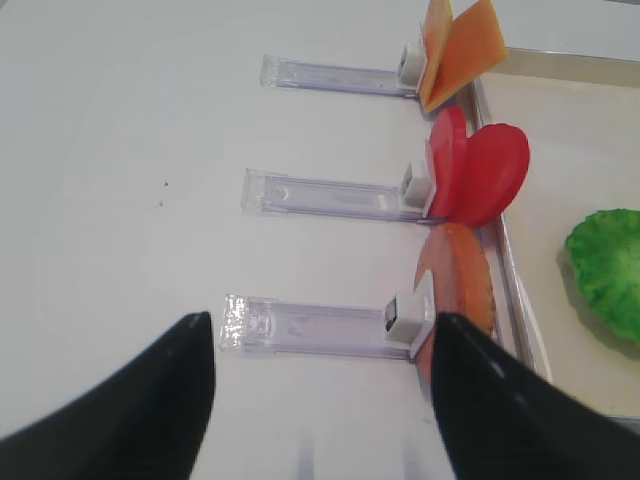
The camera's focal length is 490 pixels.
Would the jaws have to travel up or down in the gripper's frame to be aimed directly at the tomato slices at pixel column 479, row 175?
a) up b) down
b) down

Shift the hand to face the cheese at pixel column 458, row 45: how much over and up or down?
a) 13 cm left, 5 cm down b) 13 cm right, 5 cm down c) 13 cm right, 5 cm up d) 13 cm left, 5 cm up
c) 13 cm right, 5 cm up

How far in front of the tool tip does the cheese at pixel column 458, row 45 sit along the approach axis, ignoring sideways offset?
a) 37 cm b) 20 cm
a) 37 cm

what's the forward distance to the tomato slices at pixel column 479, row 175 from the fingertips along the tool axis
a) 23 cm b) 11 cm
a) 23 cm

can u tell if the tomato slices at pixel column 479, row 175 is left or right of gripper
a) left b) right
b) right

